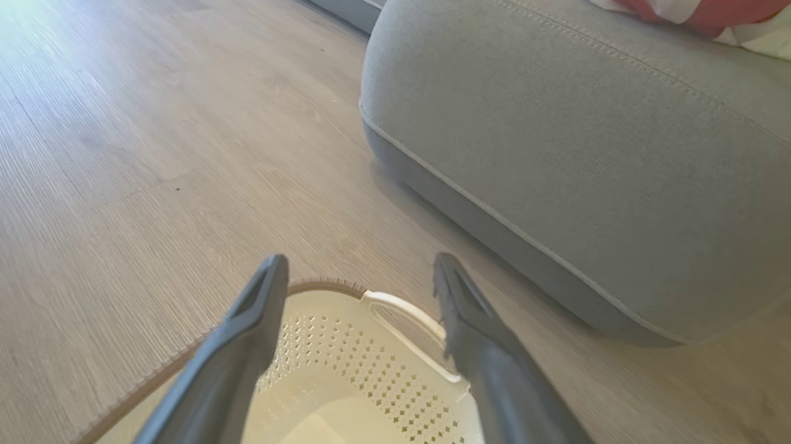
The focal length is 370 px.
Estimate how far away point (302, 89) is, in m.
0.83
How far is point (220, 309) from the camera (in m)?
0.45
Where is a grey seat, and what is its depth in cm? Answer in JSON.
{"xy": [630, 149], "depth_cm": 35.1}
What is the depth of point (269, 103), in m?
0.77
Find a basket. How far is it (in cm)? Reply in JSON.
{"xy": [362, 427], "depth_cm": 38.3}
